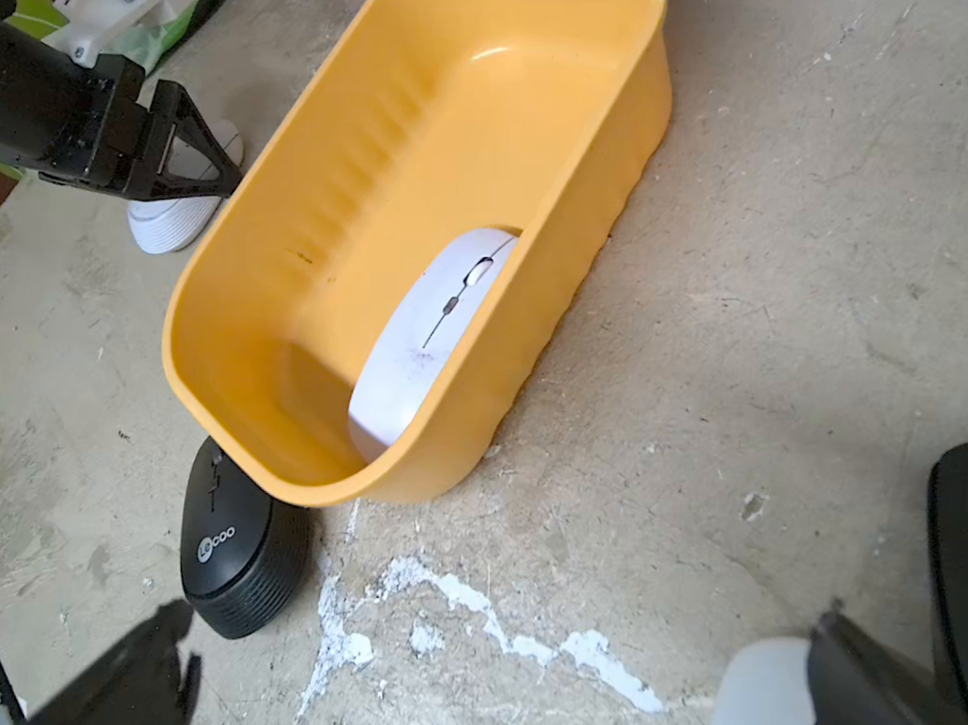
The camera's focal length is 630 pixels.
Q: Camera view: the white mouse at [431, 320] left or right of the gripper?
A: left
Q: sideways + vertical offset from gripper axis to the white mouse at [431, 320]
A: left 1.0 inches / down 1.7 inches
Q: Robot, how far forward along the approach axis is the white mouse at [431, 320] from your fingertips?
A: 6.9 inches
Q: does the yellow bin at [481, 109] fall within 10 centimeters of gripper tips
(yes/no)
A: no
